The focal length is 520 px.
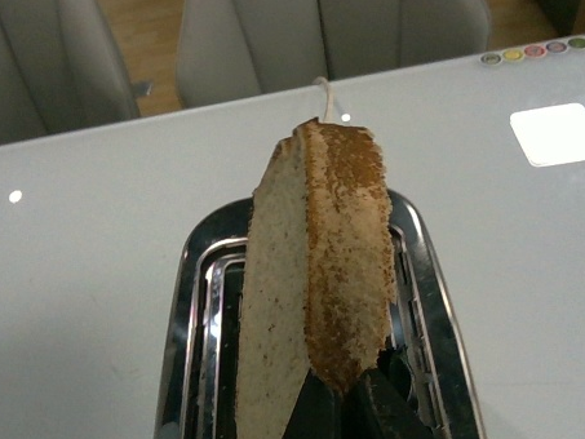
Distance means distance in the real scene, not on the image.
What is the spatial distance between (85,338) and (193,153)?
272 millimetres

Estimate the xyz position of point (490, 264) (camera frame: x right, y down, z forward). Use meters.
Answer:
(0.189, 0.043, 0.494)

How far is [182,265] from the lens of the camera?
0.31 meters

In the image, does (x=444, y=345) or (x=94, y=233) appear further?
(x=94, y=233)

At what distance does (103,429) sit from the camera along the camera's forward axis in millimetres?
443

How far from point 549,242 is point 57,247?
535 mm

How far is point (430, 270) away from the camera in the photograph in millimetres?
277

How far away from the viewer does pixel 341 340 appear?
0.293 feet

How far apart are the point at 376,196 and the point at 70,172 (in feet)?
2.16

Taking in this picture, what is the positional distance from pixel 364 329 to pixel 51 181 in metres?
0.68

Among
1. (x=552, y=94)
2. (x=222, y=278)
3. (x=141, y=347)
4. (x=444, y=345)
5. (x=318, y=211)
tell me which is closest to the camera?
(x=318, y=211)

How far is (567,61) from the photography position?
66.6 centimetres

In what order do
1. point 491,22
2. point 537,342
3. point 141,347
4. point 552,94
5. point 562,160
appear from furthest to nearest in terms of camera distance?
point 491,22 → point 552,94 → point 562,160 → point 141,347 → point 537,342

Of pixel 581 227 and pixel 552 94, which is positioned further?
pixel 552 94

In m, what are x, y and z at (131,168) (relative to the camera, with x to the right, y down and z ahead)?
(-0.210, -0.066, 0.667)

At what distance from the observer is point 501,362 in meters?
0.43

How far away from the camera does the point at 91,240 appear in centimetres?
59.6

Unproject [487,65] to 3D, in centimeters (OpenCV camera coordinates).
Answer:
(25.4, -20.1, 68.7)

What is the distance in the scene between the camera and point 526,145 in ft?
1.93

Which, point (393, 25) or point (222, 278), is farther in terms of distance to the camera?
point (393, 25)

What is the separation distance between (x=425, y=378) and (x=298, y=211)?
15.5cm

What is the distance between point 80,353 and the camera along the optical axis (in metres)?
0.50

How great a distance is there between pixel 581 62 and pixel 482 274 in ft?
1.16
